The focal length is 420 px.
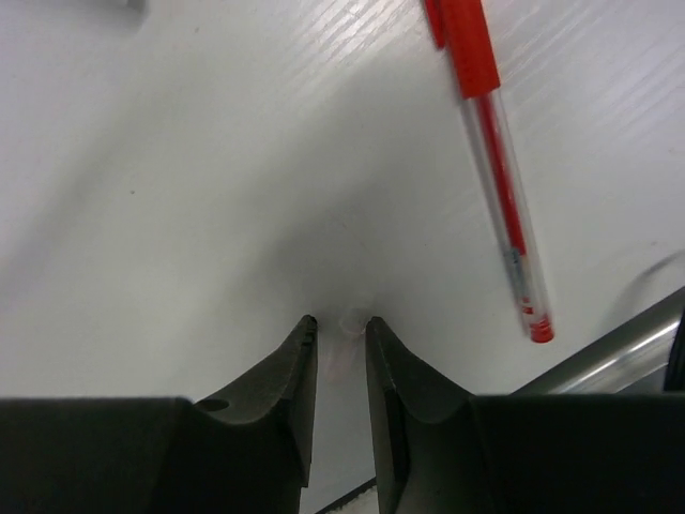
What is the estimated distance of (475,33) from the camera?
10.6 cm

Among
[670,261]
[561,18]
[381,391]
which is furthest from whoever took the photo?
[670,261]

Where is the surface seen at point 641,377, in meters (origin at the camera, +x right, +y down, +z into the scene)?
(0.101, 0.041, 0.144)

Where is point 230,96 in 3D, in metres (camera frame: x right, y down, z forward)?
(-0.034, -0.047, 0.122)

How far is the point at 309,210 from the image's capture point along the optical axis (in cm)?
13.4

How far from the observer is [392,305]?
14.5cm

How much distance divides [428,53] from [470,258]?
0.063 m

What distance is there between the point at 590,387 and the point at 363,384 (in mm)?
81

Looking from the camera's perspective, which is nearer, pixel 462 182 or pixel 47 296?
pixel 462 182

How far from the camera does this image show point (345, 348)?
15.3 cm

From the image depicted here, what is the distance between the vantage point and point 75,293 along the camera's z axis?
0.494 ft

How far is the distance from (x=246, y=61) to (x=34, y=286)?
0.112m

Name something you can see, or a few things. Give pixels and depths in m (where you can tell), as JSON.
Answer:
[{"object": "red pen", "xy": [492, 161], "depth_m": 0.122}, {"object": "metal strip", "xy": [615, 353], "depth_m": 0.145}, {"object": "small clear cap", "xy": [350, 321]}]

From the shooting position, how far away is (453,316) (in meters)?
0.146

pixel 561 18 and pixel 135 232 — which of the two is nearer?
pixel 561 18

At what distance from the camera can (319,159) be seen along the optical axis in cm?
12.8

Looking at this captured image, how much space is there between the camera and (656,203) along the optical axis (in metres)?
0.127

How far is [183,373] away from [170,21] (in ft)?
0.392
